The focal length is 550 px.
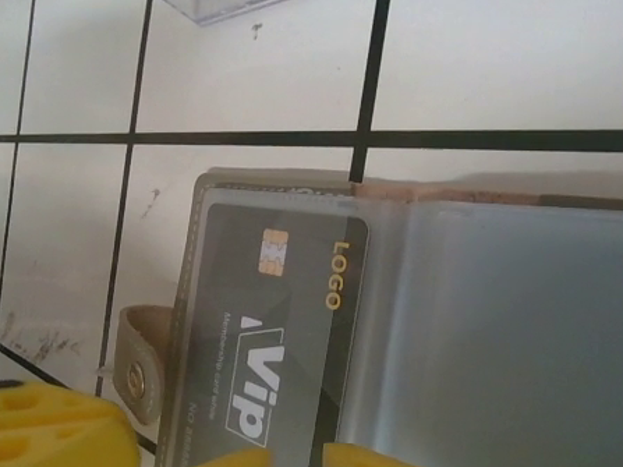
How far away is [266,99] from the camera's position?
0.501ft

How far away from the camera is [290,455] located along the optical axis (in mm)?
124

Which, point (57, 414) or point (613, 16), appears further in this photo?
point (57, 414)

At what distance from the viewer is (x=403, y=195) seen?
119mm

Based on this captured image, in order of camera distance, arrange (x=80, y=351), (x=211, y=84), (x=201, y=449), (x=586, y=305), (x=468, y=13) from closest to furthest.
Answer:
(x=586, y=305)
(x=468, y=13)
(x=201, y=449)
(x=211, y=84)
(x=80, y=351)

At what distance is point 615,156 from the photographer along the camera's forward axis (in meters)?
0.10

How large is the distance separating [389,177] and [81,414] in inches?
3.85

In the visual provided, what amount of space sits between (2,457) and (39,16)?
208 mm

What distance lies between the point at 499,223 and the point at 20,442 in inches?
4.54

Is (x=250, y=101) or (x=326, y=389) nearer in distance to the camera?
(x=326, y=389)

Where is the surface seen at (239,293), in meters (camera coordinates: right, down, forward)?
(-0.019, 0.016, 0.141)

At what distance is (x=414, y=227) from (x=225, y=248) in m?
0.06

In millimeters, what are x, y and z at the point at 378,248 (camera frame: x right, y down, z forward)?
(14, 3, 116)

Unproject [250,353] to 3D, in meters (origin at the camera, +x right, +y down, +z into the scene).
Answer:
(-0.015, 0.030, 0.136)

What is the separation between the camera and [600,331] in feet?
0.29

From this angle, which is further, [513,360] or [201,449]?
[201,449]

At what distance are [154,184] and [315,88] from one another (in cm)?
7.1

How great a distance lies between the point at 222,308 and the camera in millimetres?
145

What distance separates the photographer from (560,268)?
0.09 m

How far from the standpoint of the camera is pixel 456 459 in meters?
0.10

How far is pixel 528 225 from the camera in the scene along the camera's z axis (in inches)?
3.81

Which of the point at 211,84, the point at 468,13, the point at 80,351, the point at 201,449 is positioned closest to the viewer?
the point at 468,13
